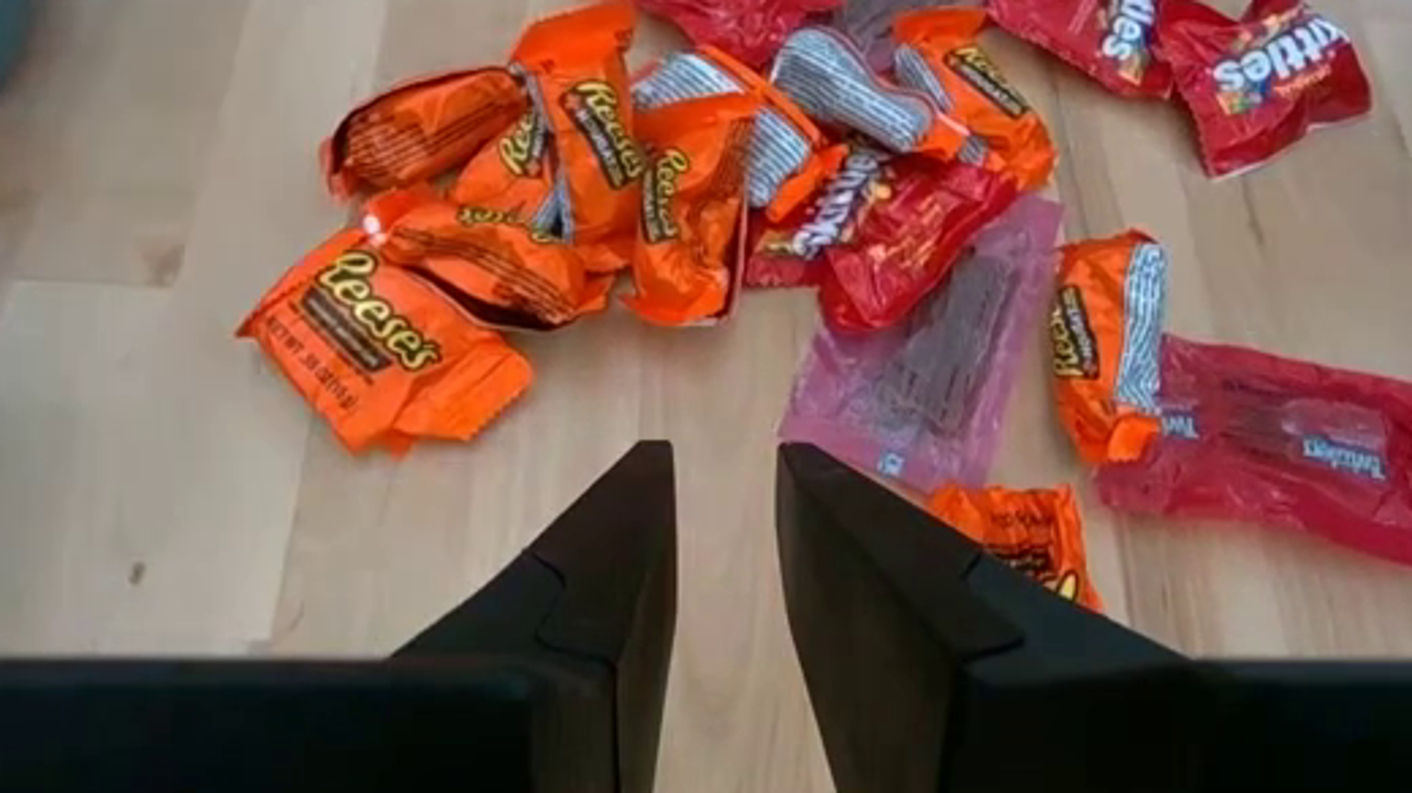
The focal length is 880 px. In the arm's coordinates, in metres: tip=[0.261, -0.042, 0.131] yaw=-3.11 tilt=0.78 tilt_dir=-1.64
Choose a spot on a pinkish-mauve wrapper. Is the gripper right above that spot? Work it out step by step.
Pinkish-mauve wrapper: pixel (843, 419)
Going straight down, the gripper lands at: (647, 614)
Offset right in the image ≈ 0.058 m
Offset up in the image ≈ 0.056 m
Image right, in the arm's axes = (cos(yaw), sin(yaw)) = (cos(-3.11), sin(-3.11)) = (-1.000, -0.032)
Image up, in the arm's axes = (-sin(yaw), cos(yaw)) = (0.032, -1.000)
Move = offset right × image right + offset up × image up = 0.058 × (-1.000, -0.032) + 0.056 × (0.032, -1.000) = (-0.056, -0.058) m
Target = tip + move = (0.261, -0.042) + (-0.056, -0.058) = (0.205, -0.100) m
Distance to move = √((-0.056)² + (-0.058)²) = 0.081 m
Lined up (within 0.02 m)? 0.081 ≥ 0.02, so no
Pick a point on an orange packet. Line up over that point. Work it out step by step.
Orange packet: pixel (408, 376)
Going straight down, the gripper lands at: (647, 614)
Offset right in the image ≈ -0.067 m
Offset up in the image ≈ 0.060 m
Image right, in the arm's axes = (cos(yaw), sin(yaw)) = (cos(-3.11), sin(-3.11)) = (-1.000, -0.032)
Image up, in the arm's axes = (-sin(yaw), cos(yaw)) = (0.032, -1.000)
Move = offset right × image right + offset up × image up = -0.067 × (-1.000, -0.032) + 0.060 × (0.032, -1.000) = (0.069, -0.058) m
Target = tip + move = (0.261, -0.042) + (0.069, -0.058) = (0.330, -0.100) m
Distance to move = √(0.069² + (-0.058)²) = 0.090 m
Lined up already (within 0.02 m)? 0.090 ≥ 0.02, so no
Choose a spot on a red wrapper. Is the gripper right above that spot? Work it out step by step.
Red wrapper: pixel (1269, 71)
Going straight down, the gripper lands at: (647, 614)
Offset right in the image ≈ 0.216 m
Offset up in the image ≈ 0.181 m
Image right, in the arm's axes = (cos(yaw), sin(yaw)) = (cos(-3.11), sin(-3.11)) = (-1.000, -0.032)
Image up, in the arm's axes = (-sin(yaw), cos(yaw)) = (0.032, -1.000)
Move = offset right × image right + offset up × image up = 0.216 × (-1.000, -0.032) + 0.181 × (0.032, -1.000) = (-0.210, -0.188) m
Target = tip + move = (0.261, -0.042) + (-0.210, -0.188) = (0.051, -0.230) m
Distance to move = √((-0.210)² + (-0.188)²) = 0.282 m
Lined up (within 0.02 m)? 0.282 ≥ 0.02, so no
